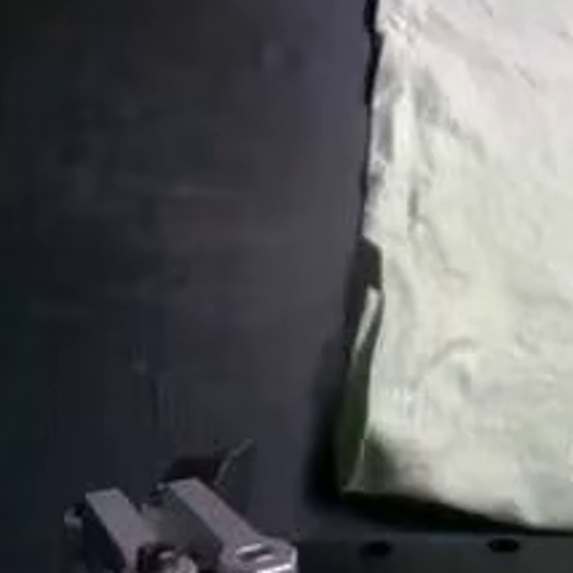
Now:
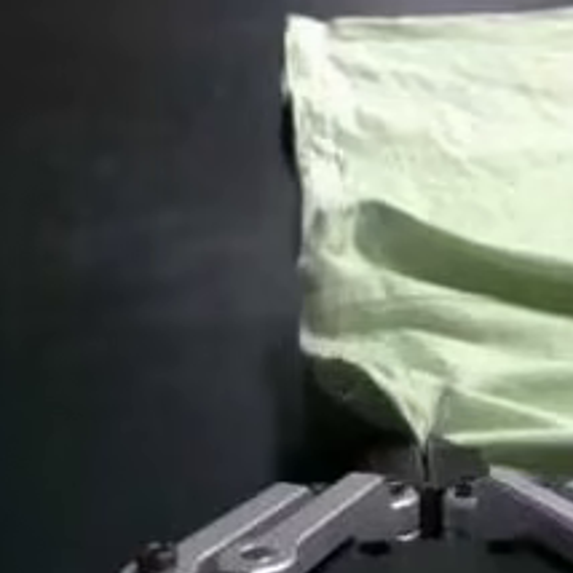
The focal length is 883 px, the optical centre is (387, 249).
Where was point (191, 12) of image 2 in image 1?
out of view
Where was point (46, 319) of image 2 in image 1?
[32, 264]
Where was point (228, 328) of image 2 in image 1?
[231, 333]
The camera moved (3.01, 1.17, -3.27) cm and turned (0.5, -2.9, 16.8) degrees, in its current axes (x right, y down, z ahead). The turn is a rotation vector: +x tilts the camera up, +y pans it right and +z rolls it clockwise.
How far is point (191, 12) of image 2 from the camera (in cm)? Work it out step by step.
Match in image 1: out of view, so can't triangulate
Depth by eye ≈ 53.5 cm
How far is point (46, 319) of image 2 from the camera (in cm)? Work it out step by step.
Match in image 1: (32, 264)
Lens distortion: small
With the camera's turn undone = (32, 264) rotated by (-0.5, 2.9, -16.8) degrees = (102, 365)
Shift in x = 102 − 46 = 56 px
Pixels from centre = 102 − 387 = -285 px
Depth = (focal length × move right − pixels from centre × move ahead) / shift = (883 × 3.01 − (-285) × (-3.27)) / 56 = (2657.83 − 931.95) / 56 = 1725.88 / 56 = 30.8 cm
